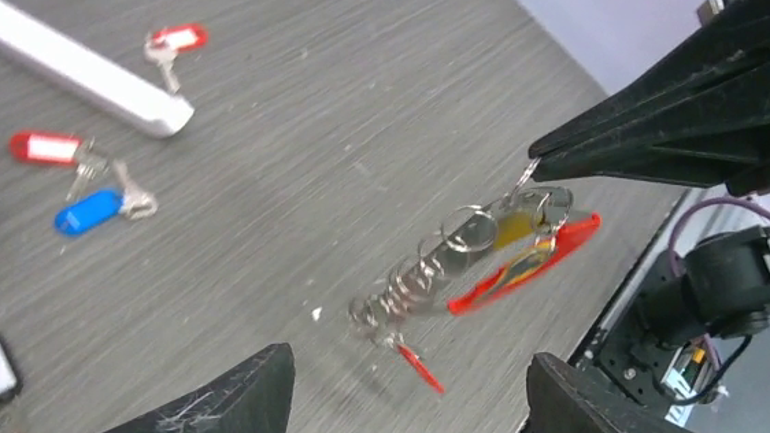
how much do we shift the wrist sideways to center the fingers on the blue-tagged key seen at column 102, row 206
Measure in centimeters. left by 23
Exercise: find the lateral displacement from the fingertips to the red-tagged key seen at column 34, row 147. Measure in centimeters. left by 28
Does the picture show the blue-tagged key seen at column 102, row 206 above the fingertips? yes
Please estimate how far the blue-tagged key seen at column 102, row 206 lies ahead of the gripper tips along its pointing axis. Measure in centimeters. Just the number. 22
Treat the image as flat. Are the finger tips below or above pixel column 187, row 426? above
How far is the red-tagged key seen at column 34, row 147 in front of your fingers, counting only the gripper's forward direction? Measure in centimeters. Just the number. 24
